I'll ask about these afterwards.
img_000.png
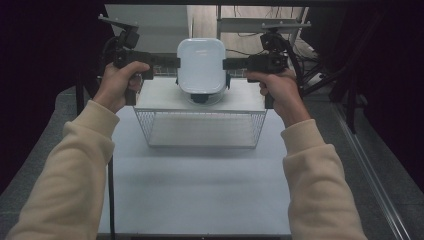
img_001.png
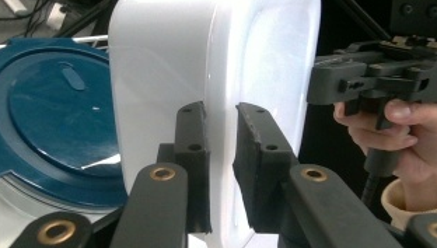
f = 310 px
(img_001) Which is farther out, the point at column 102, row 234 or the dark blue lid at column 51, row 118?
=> The dark blue lid at column 51, row 118.
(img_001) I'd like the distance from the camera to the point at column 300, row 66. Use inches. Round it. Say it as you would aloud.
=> Eight inches.
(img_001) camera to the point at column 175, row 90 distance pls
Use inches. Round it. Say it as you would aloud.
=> Five inches.
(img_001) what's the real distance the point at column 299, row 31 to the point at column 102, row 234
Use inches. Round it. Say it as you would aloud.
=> Six inches.
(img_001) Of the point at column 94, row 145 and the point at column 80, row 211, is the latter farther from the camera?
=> Nope.
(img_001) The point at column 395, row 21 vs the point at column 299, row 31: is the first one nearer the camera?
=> Nope.
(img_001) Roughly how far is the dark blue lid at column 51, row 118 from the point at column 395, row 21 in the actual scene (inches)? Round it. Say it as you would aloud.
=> Ten inches.
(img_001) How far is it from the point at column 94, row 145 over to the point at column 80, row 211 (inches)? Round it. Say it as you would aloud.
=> Two inches.
